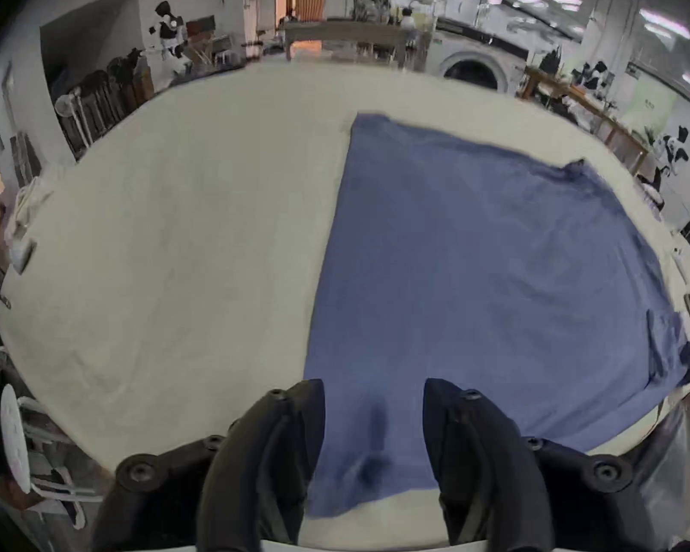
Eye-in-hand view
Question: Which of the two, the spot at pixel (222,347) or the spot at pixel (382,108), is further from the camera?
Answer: The spot at pixel (382,108).

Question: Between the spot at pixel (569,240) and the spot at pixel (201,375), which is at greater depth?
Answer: The spot at pixel (569,240).

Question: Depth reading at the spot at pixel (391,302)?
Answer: ~19.8 cm.

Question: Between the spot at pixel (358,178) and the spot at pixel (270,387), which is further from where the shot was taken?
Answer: The spot at pixel (358,178).

